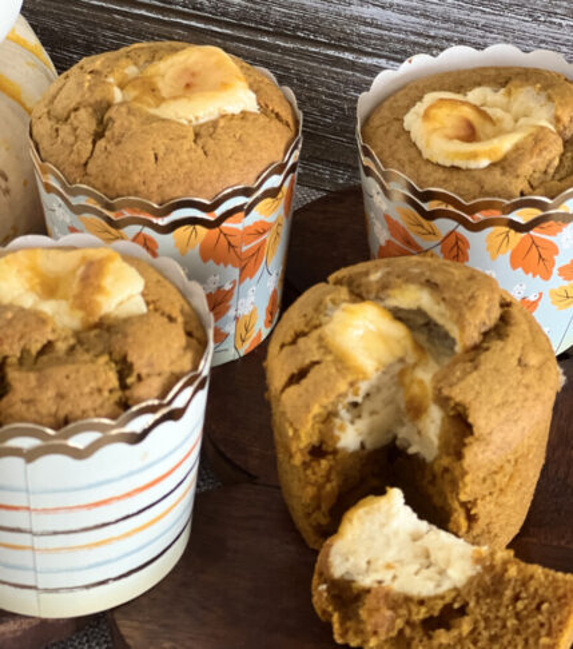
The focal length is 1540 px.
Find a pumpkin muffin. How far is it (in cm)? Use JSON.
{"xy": [412, 398], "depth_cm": 36.5}
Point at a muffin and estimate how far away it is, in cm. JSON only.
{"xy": [178, 171], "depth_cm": 38.8}
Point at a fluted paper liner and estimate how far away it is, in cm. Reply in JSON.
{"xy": [199, 239], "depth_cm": 39.5}
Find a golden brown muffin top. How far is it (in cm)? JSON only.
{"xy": [441, 318], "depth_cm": 36.4}
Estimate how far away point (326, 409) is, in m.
0.36
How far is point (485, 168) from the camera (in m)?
0.40
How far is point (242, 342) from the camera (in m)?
0.43
